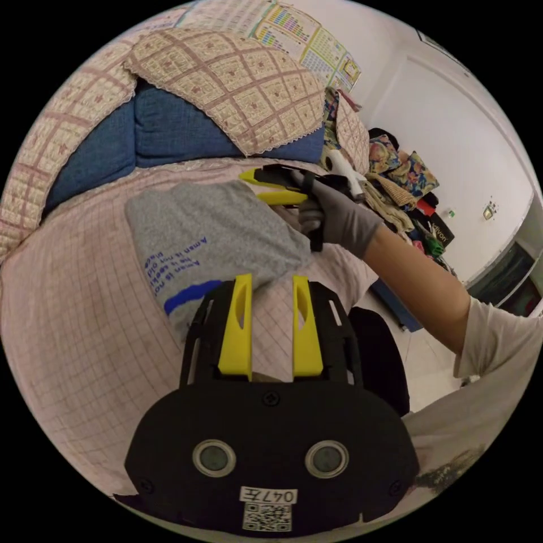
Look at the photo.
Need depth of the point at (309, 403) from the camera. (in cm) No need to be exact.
5 cm
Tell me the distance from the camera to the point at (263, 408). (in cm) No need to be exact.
4 cm
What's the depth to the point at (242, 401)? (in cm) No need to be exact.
5 cm
